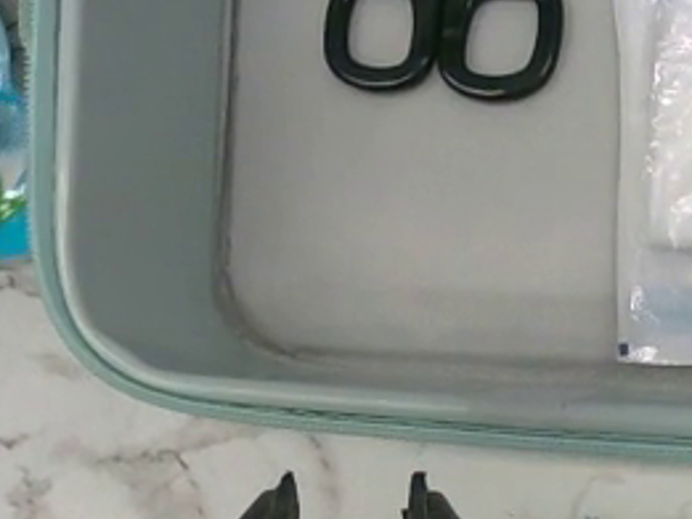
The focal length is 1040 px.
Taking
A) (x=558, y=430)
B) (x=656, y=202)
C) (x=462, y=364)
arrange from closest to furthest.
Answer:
(x=558, y=430)
(x=656, y=202)
(x=462, y=364)

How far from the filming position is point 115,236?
9.41 inches

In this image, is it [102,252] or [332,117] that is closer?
[102,252]

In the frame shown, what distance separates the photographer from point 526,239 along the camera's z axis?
0.27m

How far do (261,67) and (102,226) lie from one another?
0.08 metres

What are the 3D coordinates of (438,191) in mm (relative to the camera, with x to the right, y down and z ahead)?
(24, -17, 276)

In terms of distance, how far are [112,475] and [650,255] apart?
168 mm

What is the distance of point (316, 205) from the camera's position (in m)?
0.29

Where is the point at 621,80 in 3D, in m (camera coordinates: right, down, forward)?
(0.067, -0.043, 0.255)

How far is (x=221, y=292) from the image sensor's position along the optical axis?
29.1 cm

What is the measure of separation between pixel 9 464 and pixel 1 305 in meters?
0.05

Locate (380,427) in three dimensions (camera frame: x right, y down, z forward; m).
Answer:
(0.007, 0.032, 0.195)

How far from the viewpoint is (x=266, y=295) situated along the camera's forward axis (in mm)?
294

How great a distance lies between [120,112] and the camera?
24.4 cm

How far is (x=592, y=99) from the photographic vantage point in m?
0.26

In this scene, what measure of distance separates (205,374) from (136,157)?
62 mm

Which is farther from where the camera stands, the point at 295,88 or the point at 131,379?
the point at 295,88

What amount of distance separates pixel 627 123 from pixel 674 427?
0.316 feet

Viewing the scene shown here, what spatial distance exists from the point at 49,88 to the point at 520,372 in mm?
134

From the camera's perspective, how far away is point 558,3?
0.27 metres

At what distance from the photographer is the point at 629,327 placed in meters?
0.25

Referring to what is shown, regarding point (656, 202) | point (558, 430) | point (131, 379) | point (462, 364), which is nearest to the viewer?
point (558, 430)

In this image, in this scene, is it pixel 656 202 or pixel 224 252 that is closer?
pixel 656 202
